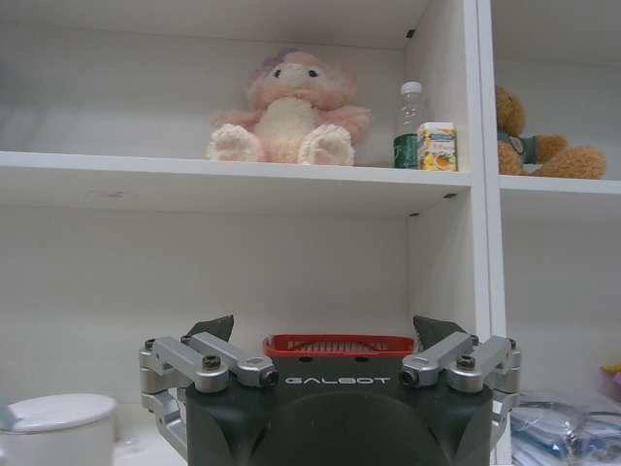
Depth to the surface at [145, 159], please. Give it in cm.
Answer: Roughly 44.2cm from the viewpoint.
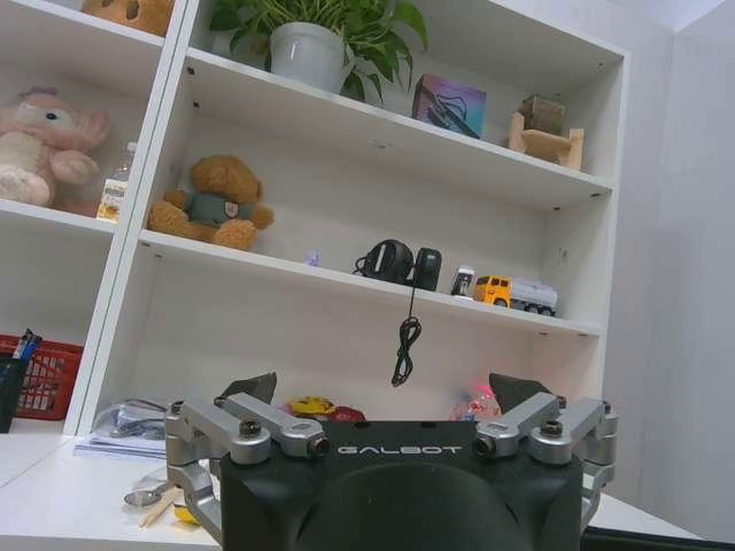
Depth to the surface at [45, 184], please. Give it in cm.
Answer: Roughly 79.6cm from the viewpoint.
